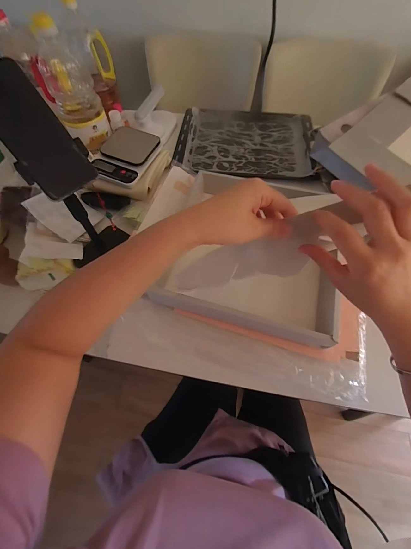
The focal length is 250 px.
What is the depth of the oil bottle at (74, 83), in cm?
58.6
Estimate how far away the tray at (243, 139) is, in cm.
73.6
